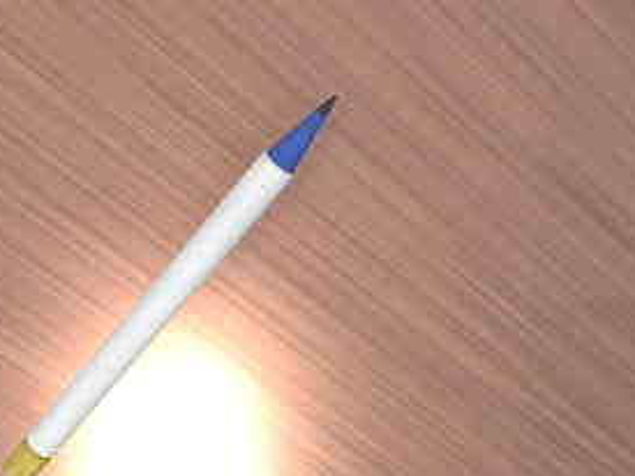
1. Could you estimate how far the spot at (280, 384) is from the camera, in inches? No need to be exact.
9 inches
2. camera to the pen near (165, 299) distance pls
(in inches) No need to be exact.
9 inches
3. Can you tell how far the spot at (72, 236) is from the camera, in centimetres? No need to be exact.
22 centimetres
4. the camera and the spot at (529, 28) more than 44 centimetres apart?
no
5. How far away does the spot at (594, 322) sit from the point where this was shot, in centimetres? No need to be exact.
24 centimetres
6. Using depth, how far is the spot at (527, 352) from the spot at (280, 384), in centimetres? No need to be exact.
5 centimetres
